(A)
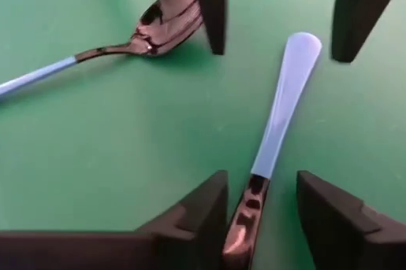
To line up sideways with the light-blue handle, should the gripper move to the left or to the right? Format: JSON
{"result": "right"}
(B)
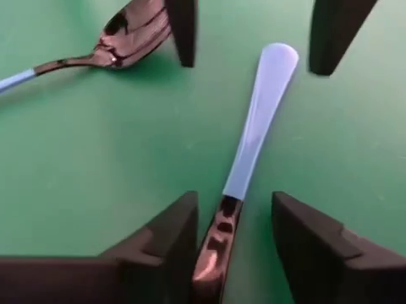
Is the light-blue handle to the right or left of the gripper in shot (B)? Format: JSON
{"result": "right"}
